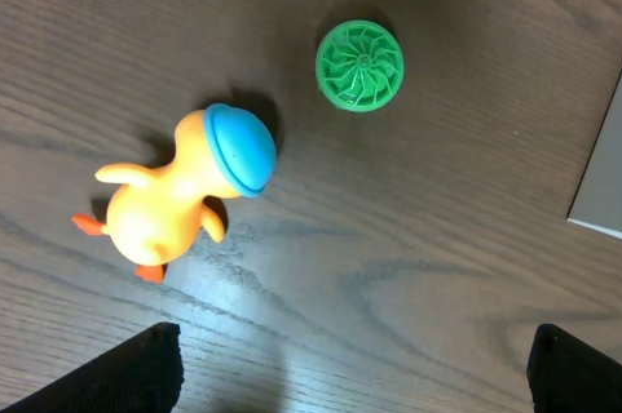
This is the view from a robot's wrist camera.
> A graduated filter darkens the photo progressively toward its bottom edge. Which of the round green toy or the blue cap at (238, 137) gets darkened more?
the blue cap
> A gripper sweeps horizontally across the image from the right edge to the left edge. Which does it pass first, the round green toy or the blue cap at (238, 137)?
the round green toy
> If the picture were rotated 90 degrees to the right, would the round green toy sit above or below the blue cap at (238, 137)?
below
